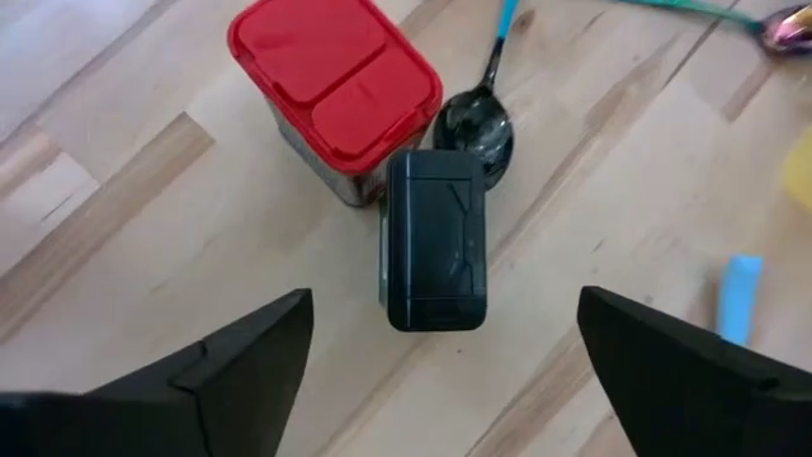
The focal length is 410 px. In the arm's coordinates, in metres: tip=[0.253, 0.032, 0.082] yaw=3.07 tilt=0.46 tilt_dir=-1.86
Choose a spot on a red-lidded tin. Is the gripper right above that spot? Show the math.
Red-lidded tin: at (348, 83)
Going straight down, the gripper lands at: (437, 300)
Offset right in the picture ~ -0.028 m
Offset up in the picture ~ 0.068 m
Picture right, in the arm's axes = (cos(yaw), sin(yaw)) = (cos(3.07), sin(3.07)) = (-0.997, 0.072)
Picture up, in the arm's axes = (-sin(yaw), cos(yaw)) = (-0.072, -0.997)
Move = offset right * picture right + offset up * picture up = -0.028 * (-0.997, 0.072) + 0.068 * (-0.072, -0.997) = (0.023, -0.070) m
New position = tip + move = (0.253, 0.032) + (0.023, -0.070) = (0.276, -0.038) m
Length of the move = sqrt(0.023**2 + (-0.070)**2) = 0.074 m
Lined up (within 0.02 m)? 0.074 >= 0.02, so no
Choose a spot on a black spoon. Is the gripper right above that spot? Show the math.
Black spoon: at (472, 126)
Going straight down, the gripper lands at: (437, 300)
Offset right in the picture ~ 0.029 m
Offset up in the picture ~ 0.079 m
Picture right, in the arm's axes = (cos(yaw), sin(yaw)) = (cos(3.07), sin(3.07)) = (-0.997, 0.072)
Picture up, in the arm's axes = (-sin(yaw), cos(yaw)) = (-0.072, -0.997)
Move = offset right * picture right + offset up * picture up = 0.029 * (-0.997, 0.072) + 0.079 * (-0.072, -0.997) = (-0.035, -0.077) m
New position = tip + move = (0.253, 0.032) + (-0.035, -0.077) = (0.218, -0.045) m
Length of the move = sqrt((-0.035)**2 + (-0.077)**2) = 0.085 m
Lined up (within 0.02 m)? 0.085 >= 0.02, so no
